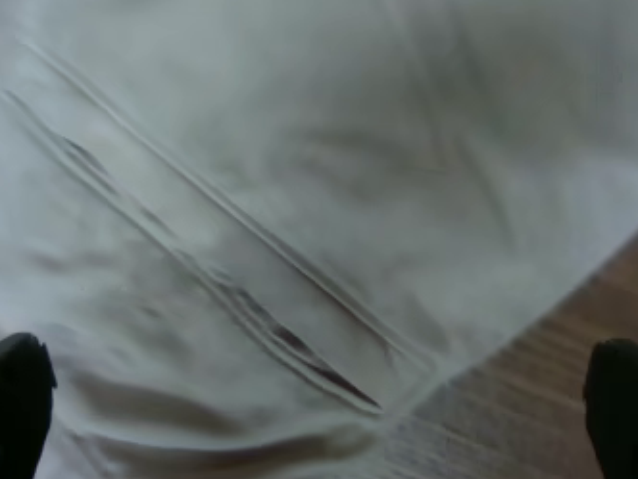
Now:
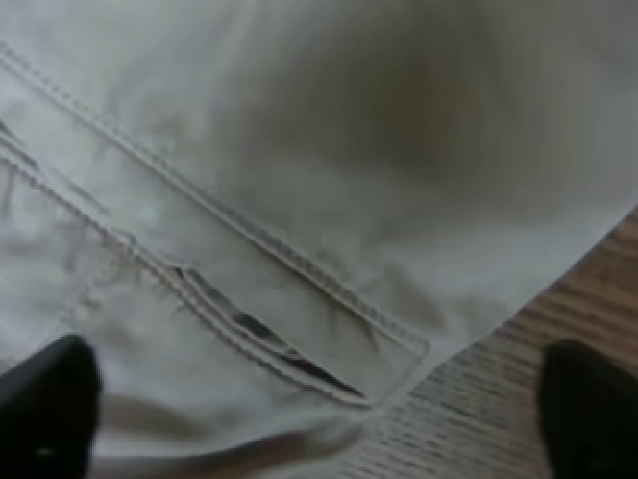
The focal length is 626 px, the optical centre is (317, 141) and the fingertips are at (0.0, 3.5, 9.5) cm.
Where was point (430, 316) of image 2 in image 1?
[437, 338]
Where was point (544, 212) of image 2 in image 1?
[535, 255]
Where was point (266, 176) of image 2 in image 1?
[309, 213]
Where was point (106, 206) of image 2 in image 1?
[171, 229]
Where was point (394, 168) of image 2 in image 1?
[413, 210]
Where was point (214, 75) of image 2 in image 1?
[273, 128]
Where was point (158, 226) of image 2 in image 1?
[214, 248]
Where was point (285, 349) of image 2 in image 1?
[314, 359]
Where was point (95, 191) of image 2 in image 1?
[163, 216]
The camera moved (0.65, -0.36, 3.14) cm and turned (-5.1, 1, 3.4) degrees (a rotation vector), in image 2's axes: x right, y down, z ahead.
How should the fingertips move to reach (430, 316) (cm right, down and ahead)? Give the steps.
In image 1: (437, 338)
Lens distortion: small
With the camera's turn undone = (437, 338) rotated by (5.1, -1, -3.4) degrees = (433, 271)
Parallax in y = 271 - 316 = -45 px
Pixels from centre = 271 - 141 = 130 px
Depth = (focal length × move down - pixels from centre × move ahead) / parallax = (626 × (-0.36) - 130 × 3.14) / (-45) = (-225.36 - 408.2) / (-45) = -633.56 / (-45) = 14.1 cm
Right of the camera = (x - centre x) × depth / focal length = (430 - 317) × 14.1 / 626 = 2.5 cm
Down from the camera = (y - centre y) × depth / focal length = (316 - 141) × 14.1 / 626 = 3.9 cm
Offset = (right, down, depth) - fingertips = (2.5, 3.9, 14.1) - (0.0, 3.5, 9.5) = (2.5, 0.4, 4.6) cm
Between the fingers? no
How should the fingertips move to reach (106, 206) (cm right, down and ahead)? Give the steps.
In image 1: (171, 229)
Lens distortion: small
With the camera's turn undone = (171, 229) rotated by (5.1, -1, -3.4) degrees = (165, 182)
Parallax in x = 165 - 106 = 59 px
Pixels from centre = 165 - 317 = -152 px
Depth = (focal length × move right - pixels from centre × move ahead) / parallax = (626 × 0.65 - (-152) × 3.14) / 59 = (406.9 - (-477.28)) / 59 = 884.18 / 59 = 15.0 cm
Right of the camera = (x - centre x) × depth / focal length = (106 - 317) × 15.0 / 626 = -5.1 cm
Down from the camera = (y - centre y) × depth / focal length = (206 - 141) × 15.0 / 626 = 1.6 cm
Offset = (right, down, depth) - fingertips = (-5.1, 1.6, 15.0) - (0.0, 3.5, 9.5) = (-5.1, -1.9, 5.5) cm
Between the fingers? no
